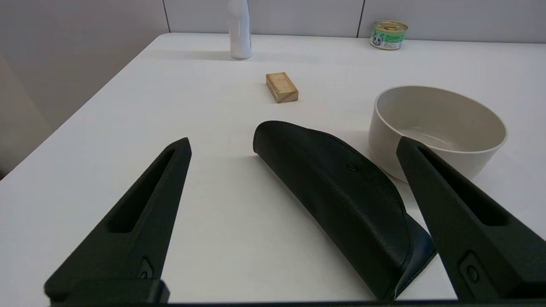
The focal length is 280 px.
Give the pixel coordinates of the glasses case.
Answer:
(341,196)

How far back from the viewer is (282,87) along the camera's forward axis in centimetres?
37.3

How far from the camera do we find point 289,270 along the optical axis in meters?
0.198

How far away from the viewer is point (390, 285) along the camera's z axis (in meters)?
0.156

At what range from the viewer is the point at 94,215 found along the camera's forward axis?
0.232 m

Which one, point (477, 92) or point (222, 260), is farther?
point (477, 92)

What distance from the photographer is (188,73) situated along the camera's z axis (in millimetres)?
437

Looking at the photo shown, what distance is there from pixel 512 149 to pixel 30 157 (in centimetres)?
52.2

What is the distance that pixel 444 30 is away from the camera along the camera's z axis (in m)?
0.566

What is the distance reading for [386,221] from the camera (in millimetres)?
174

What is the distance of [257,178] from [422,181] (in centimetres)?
18.0

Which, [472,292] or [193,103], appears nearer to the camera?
[472,292]

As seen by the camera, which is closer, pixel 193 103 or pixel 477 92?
pixel 193 103

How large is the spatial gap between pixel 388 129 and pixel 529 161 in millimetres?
183

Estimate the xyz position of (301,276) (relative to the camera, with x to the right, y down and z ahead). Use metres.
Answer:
(0.018, 0.085, 0.195)

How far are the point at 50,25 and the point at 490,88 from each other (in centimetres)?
84.9

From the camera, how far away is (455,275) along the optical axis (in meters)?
0.083

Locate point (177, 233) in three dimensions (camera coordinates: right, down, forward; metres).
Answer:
(-0.080, 0.061, 0.220)
